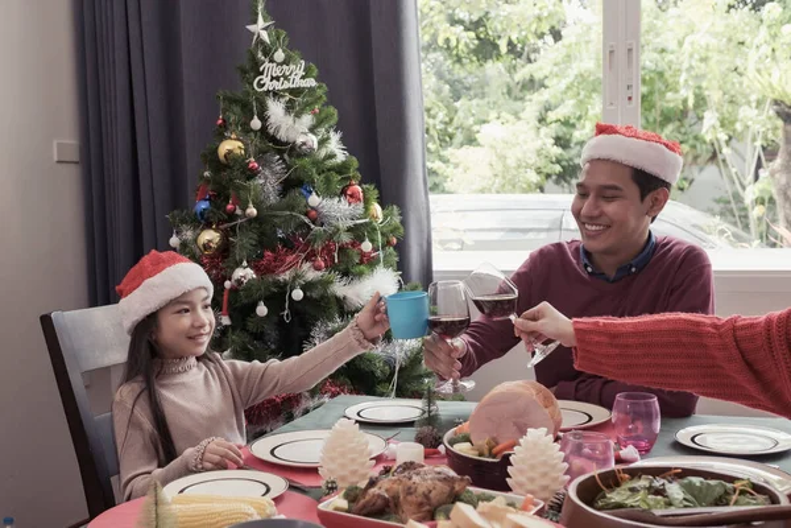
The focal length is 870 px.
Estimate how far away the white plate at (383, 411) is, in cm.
187.6
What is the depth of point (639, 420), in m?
1.507
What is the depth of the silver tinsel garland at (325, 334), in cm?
276.6
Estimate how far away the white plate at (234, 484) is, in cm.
140.8
